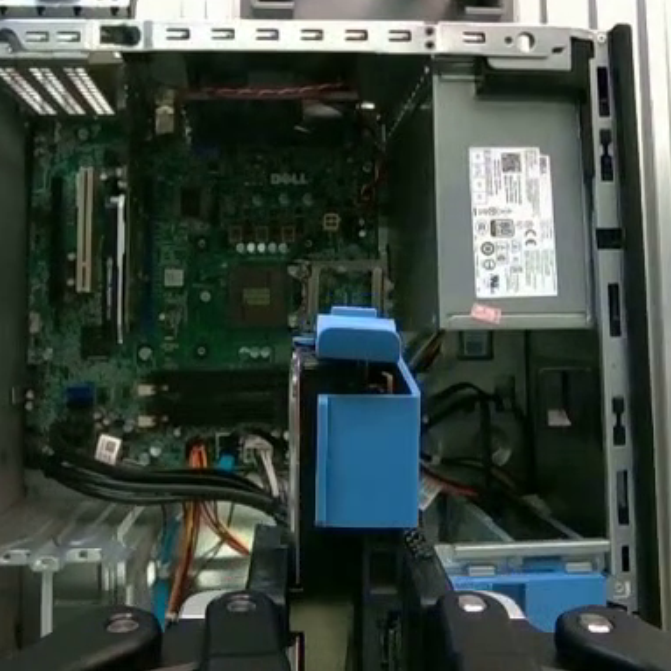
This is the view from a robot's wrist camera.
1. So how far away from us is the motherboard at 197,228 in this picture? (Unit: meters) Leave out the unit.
0.488
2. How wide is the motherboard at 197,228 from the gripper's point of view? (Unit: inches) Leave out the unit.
9.7
